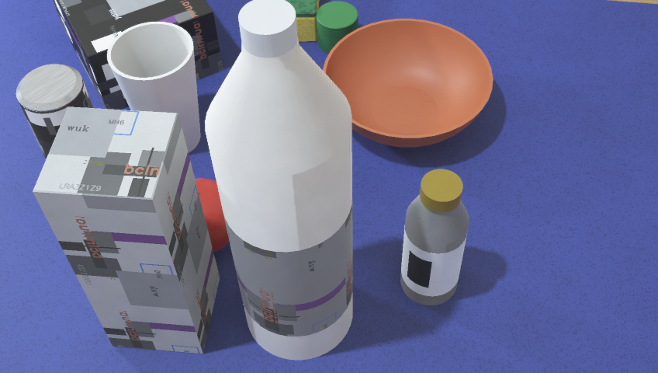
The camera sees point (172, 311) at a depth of 59 cm.
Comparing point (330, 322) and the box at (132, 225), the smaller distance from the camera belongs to the box at (132, 225).
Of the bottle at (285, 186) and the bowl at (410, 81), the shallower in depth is the bottle.
